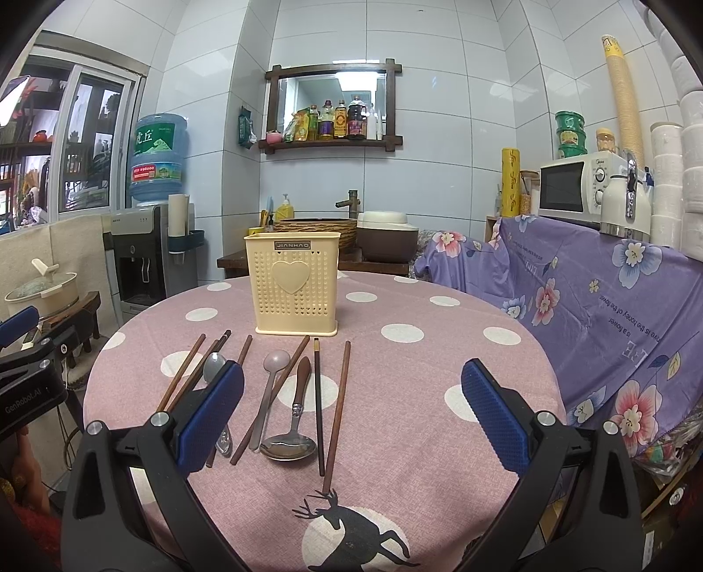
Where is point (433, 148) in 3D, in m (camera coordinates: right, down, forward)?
(0.441, -0.733, 1.280)

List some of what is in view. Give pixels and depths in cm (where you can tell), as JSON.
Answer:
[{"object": "microwave", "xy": [576, 188]}, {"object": "pale spoon", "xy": [276, 359], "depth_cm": 32.3}, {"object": "round pink dotted table", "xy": [418, 440], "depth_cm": 21.2}, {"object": "purple flowered cloth", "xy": [592, 308]}, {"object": "cream perforated utensil holder", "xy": [294, 281], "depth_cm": 39.2}, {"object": "wooden-handled spoon", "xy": [291, 445], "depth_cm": 18.5}]

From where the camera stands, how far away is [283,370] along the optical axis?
1.038 ft

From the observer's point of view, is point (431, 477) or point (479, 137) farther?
point (479, 137)

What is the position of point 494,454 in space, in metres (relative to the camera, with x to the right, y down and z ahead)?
(0.128, 0.152, 0.181)

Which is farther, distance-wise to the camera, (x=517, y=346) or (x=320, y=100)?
(x=320, y=100)

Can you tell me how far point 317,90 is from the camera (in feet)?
4.098

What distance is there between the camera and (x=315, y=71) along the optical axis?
3.817ft

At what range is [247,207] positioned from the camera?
1.296m

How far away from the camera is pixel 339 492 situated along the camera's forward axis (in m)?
0.158

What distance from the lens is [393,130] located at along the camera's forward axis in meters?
1.247

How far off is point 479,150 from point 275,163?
114.7cm

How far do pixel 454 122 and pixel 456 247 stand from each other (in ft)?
2.710

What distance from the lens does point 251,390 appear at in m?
0.278

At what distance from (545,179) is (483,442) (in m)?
1.138

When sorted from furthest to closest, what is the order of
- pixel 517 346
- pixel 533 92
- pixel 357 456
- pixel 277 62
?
pixel 277 62 > pixel 533 92 > pixel 517 346 > pixel 357 456

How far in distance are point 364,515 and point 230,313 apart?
1.463ft

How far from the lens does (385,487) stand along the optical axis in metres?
0.163
